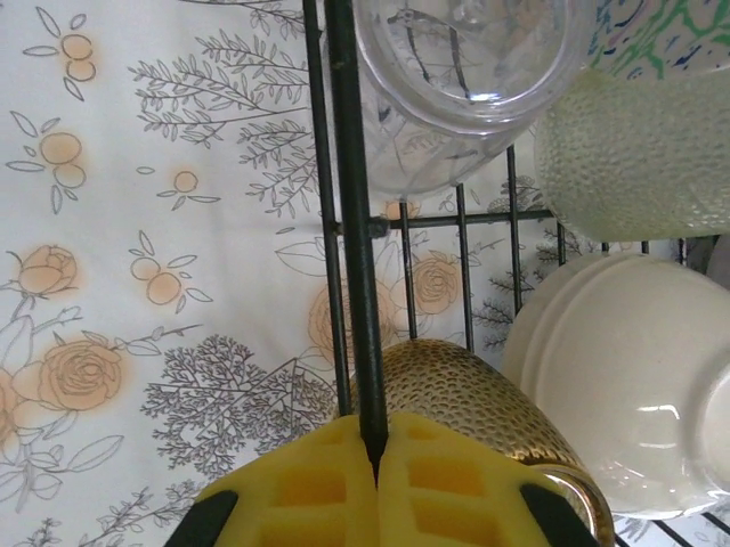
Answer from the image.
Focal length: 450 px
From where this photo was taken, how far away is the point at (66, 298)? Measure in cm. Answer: 16.1cm
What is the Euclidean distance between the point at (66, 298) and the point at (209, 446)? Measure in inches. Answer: 3.1in
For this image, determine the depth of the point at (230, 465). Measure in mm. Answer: 182mm
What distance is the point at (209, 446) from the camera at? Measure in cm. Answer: 17.9cm
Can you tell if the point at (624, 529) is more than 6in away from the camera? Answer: yes
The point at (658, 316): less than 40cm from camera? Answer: yes
